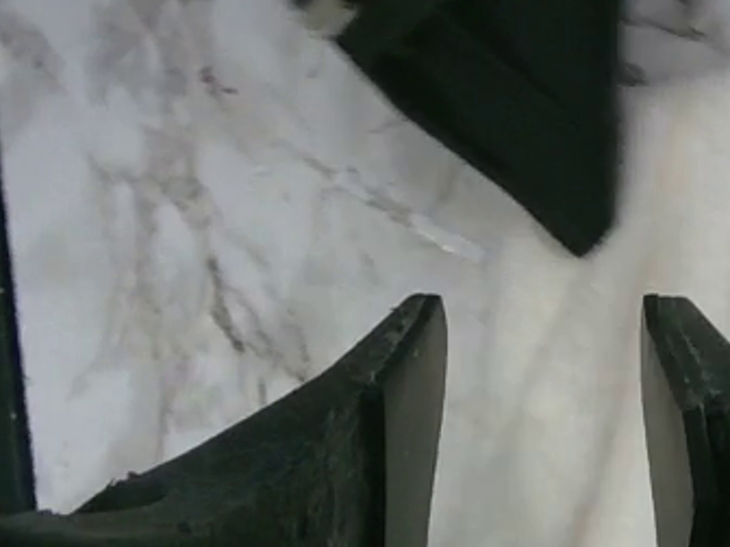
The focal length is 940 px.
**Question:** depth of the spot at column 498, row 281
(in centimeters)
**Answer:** 26.6 cm.

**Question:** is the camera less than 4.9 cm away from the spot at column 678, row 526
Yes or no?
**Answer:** No.

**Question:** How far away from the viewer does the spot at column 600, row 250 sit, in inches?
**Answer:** 9.9 in.

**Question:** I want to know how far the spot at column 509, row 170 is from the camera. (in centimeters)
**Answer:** 22.8 cm.

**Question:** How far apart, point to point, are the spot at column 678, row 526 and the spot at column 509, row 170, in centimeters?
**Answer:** 13.7 cm.

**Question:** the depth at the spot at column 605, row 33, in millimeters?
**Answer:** 205 mm.

